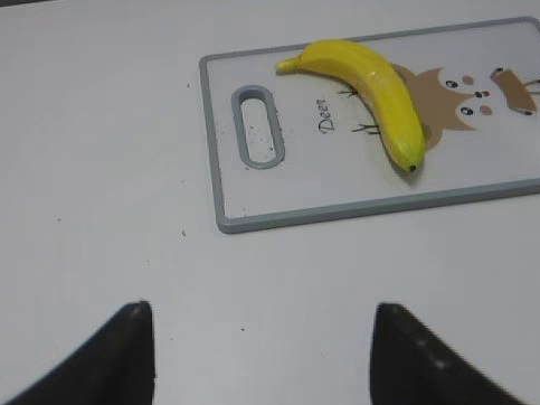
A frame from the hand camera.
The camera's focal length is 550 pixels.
the board at pixel <228, 124> separation from fingertips (meters) ... 0.410
